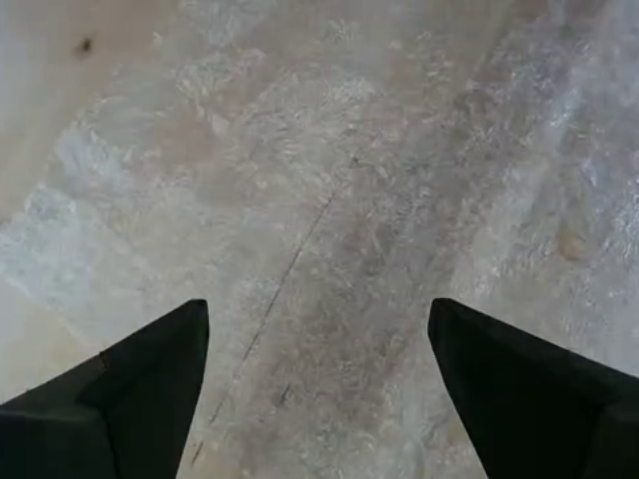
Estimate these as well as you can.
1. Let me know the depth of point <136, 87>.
20.0 cm
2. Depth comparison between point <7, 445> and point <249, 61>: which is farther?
point <249, 61>
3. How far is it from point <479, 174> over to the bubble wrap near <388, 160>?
4.1 cm
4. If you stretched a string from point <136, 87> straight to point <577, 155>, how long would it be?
20.4 cm
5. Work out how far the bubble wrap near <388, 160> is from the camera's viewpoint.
19.7 cm
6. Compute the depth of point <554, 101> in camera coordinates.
20.0 cm
